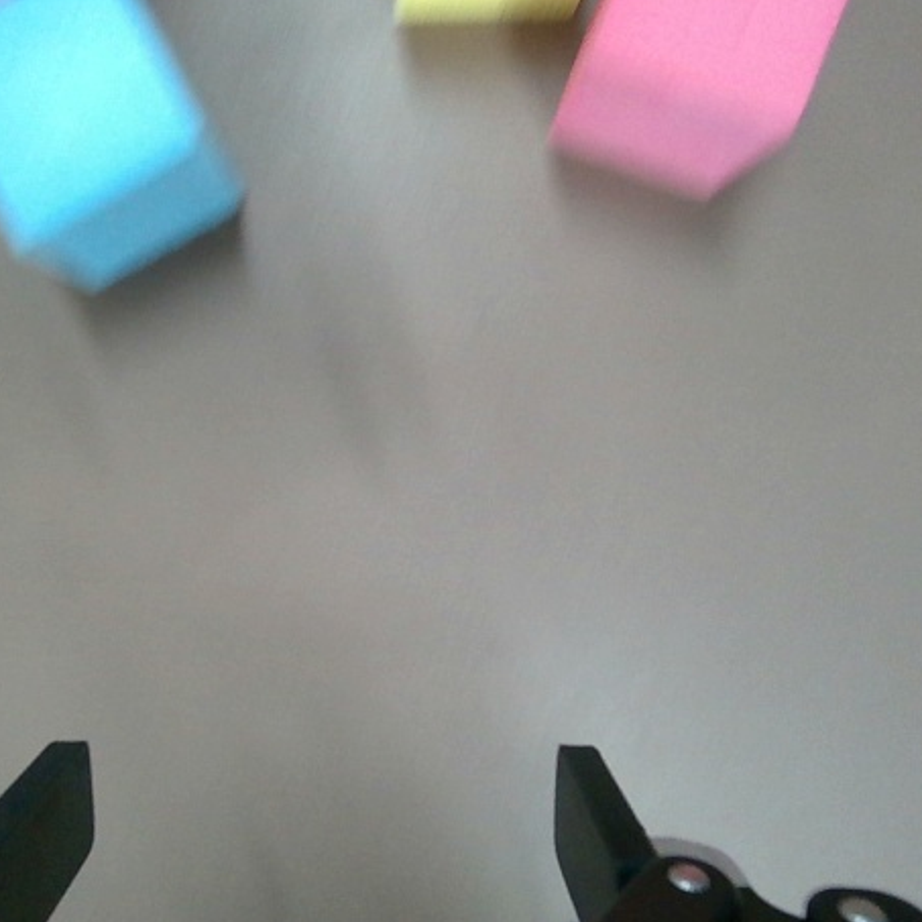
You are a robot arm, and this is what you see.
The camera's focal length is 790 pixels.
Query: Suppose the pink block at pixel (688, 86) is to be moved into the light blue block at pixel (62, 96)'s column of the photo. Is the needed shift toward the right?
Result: no
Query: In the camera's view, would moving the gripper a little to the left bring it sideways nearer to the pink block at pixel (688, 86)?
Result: no
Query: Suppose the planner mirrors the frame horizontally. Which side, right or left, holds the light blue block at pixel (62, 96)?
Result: right
